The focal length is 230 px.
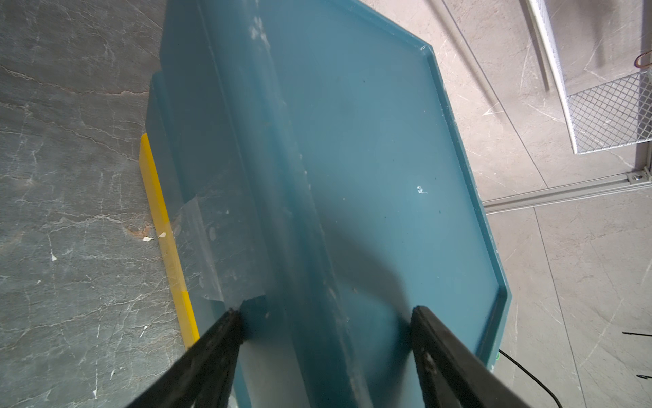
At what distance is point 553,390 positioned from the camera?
0.589 m

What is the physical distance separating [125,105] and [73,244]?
0.131 meters

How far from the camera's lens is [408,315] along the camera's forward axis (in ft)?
0.298

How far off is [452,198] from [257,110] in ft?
0.443

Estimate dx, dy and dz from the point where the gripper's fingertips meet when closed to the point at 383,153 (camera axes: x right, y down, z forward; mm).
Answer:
(27, -69, 12)

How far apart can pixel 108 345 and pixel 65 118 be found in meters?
0.186

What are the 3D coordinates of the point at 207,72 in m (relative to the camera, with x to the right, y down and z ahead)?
(-0.039, -0.037, 0.075)

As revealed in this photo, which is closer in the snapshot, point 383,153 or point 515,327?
point 383,153

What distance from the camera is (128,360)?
0.631 ft

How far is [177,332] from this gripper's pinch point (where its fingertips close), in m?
0.200

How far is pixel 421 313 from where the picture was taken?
87mm

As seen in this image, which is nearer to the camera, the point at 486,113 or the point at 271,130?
the point at 271,130

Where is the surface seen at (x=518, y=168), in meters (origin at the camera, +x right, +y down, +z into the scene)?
(0.512, -0.065, 0.603)

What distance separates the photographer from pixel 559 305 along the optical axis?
2.039 ft

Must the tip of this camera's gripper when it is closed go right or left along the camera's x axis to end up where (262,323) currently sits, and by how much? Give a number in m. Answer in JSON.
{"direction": "left", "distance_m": 0.020}

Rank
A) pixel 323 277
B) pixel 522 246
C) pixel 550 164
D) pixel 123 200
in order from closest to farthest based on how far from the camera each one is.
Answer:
pixel 323 277 → pixel 123 200 → pixel 550 164 → pixel 522 246

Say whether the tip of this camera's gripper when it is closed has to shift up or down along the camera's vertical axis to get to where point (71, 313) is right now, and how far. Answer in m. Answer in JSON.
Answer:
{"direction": "down", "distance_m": 0.037}

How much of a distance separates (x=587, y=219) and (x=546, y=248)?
118mm

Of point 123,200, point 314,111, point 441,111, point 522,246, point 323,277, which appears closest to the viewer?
point 323,277

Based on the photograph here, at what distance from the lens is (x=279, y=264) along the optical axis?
0.061m

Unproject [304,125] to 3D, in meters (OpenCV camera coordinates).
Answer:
(-0.007, -0.022, 0.078)

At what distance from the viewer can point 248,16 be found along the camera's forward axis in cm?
6.7

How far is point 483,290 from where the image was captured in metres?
0.148

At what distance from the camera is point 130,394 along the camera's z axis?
18.9 cm

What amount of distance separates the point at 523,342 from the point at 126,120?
995mm

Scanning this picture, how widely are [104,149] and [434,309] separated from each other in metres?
0.293

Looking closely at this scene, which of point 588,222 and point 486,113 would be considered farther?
point 588,222
